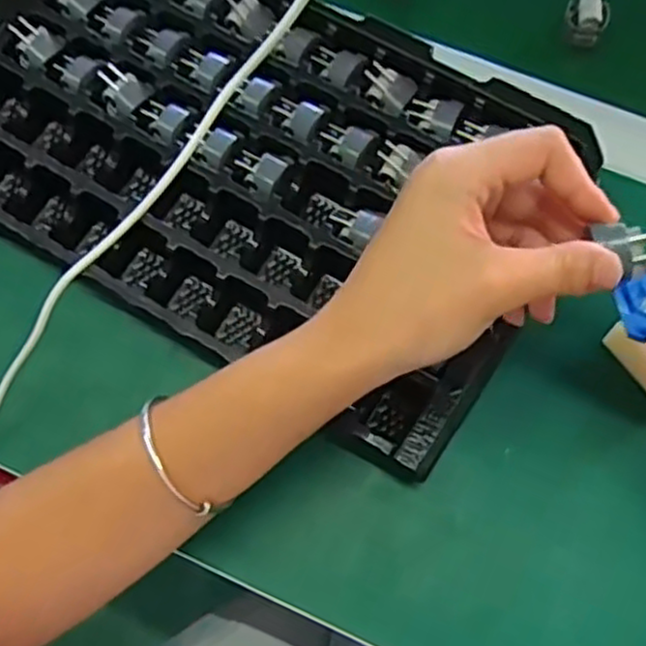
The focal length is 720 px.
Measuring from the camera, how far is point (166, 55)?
444mm

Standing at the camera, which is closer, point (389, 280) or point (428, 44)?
point (389, 280)

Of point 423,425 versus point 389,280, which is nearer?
point 389,280

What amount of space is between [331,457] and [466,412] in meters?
0.075

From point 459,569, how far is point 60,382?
0.796 ft

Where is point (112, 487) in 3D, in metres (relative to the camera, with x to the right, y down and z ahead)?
(-0.089, 0.070, 0.301)

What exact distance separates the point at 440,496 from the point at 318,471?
0.211ft

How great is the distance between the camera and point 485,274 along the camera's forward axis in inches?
11.21

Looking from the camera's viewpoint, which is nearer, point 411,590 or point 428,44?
point 411,590

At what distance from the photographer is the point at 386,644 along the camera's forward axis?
0.343m

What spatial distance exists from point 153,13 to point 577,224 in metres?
0.284

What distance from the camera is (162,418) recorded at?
0.315 meters

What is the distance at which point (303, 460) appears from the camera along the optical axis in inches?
14.44

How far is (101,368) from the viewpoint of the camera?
16.39 inches

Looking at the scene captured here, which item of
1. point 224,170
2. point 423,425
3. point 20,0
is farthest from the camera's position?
point 20,0

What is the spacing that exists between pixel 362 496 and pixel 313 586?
2.04 inches

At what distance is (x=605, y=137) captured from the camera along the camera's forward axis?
39.9cm

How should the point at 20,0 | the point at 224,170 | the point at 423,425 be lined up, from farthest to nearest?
the point at 20,0 → the point at 224,170 → the point at 423,425

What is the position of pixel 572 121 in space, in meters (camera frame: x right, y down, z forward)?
(0.135, -0.106, 0.406)

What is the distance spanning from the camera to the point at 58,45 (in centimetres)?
45.5

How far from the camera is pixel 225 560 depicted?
34.6 cm

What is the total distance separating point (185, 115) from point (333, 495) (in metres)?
0.227

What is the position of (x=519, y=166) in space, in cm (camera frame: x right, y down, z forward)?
(7.7, -6.0, 29.3)
